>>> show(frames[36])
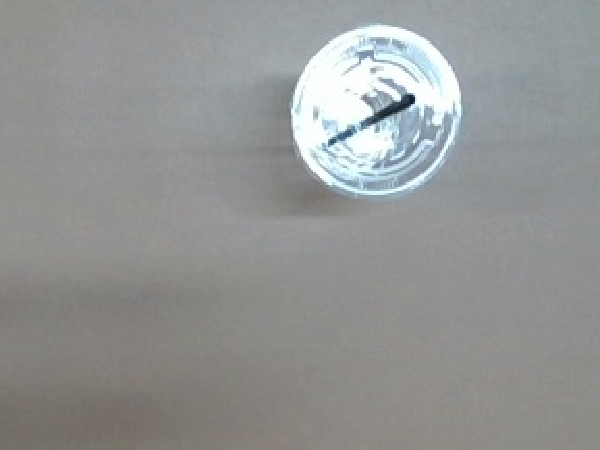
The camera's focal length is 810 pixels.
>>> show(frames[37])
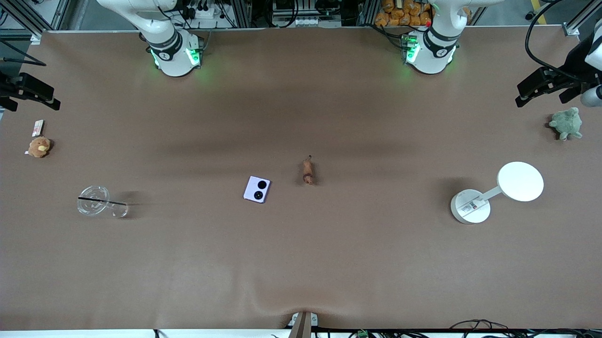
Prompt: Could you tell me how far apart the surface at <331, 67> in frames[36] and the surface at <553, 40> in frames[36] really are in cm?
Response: Straight line: 22.3 centimeters.

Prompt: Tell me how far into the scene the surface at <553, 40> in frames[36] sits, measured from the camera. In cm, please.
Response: The surface at <553, 40> in frames[36] sits about 62.3 centimeters away.

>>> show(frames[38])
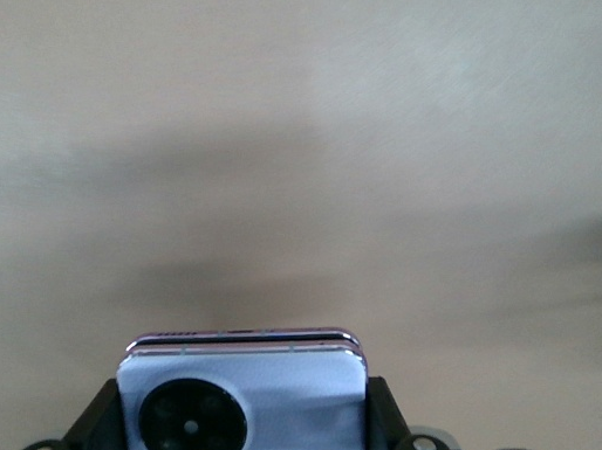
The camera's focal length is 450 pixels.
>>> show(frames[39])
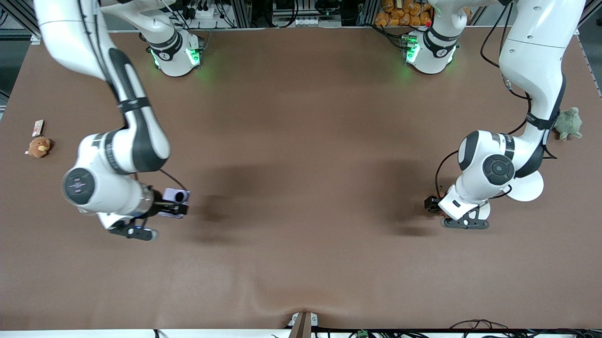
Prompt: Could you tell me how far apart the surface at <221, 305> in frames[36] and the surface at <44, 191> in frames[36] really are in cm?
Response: I'd say 16.1 centimeters.

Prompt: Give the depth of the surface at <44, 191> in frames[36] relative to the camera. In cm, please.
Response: Around 60.4 centimeters.

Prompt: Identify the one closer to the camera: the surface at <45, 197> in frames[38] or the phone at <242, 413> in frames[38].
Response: Should be the phone at <242, 413> in frames[38].

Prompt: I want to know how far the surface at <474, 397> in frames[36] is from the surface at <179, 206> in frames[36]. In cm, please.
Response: About 27.5 centimeters, straight-line.

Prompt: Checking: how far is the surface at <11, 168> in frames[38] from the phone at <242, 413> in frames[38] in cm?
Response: That's roughly 24.2 centimeters.

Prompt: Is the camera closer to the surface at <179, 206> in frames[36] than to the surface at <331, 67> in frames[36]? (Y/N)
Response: N

